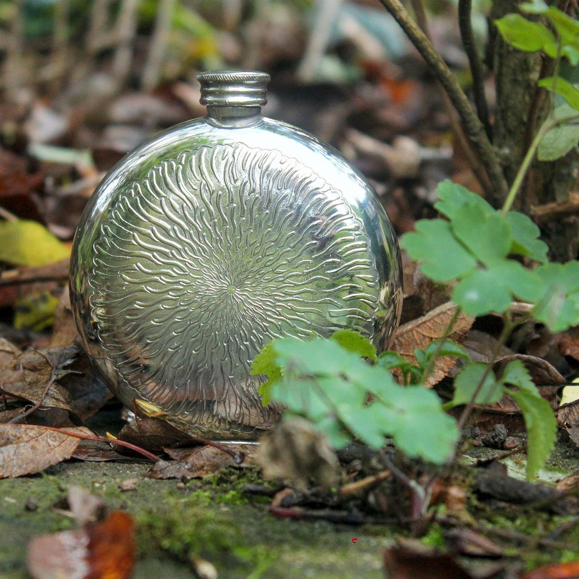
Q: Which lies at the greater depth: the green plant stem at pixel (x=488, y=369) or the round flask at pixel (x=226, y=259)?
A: the round flask
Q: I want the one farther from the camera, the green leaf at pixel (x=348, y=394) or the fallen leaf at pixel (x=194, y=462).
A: the fallen leaf
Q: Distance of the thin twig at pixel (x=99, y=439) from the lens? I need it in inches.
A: 16 inches
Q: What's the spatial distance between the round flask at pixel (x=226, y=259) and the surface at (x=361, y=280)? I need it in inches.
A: 2 inches
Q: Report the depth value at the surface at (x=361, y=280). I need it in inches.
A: 17 inches
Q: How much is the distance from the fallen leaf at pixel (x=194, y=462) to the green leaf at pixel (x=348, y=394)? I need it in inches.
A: 4 inches
